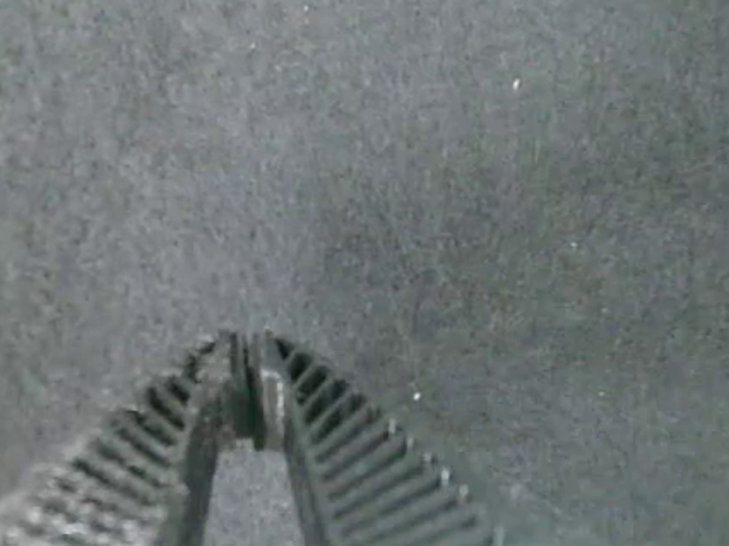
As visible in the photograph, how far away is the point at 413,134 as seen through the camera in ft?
0.48

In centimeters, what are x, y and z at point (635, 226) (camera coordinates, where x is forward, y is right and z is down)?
(15.0, 5.1, -0.9)

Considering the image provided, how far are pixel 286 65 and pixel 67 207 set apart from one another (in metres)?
0.05

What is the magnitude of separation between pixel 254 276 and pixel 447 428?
4.7 centimetres

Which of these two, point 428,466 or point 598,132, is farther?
point 598,132

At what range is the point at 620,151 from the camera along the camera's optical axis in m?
0.15

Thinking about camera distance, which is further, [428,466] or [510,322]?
[510,322]

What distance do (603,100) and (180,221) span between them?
0.08m

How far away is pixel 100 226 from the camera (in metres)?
0.15

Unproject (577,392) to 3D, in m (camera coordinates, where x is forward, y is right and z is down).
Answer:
(0.152, 0.040, 0.023)

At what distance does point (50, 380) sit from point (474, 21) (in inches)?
4.17

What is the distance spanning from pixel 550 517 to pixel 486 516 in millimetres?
70

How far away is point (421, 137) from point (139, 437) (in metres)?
0.08

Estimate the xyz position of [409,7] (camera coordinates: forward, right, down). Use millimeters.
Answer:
(145, 8, -50)

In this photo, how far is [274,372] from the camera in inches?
4.61

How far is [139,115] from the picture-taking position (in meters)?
0.14

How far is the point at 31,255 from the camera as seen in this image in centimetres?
14.6

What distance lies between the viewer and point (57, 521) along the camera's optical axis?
0.281 feet

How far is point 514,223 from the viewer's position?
0.489 feet

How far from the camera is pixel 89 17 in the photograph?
143 millimetres

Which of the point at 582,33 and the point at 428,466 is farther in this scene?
the point at 582,33
